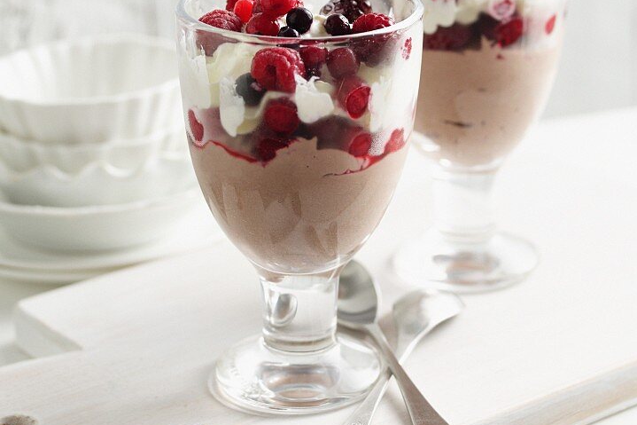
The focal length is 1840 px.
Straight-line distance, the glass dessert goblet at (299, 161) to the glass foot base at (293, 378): 86 millimeters.
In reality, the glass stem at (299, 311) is 28 millimeters wide.
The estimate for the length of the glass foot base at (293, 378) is 60 millimeters.
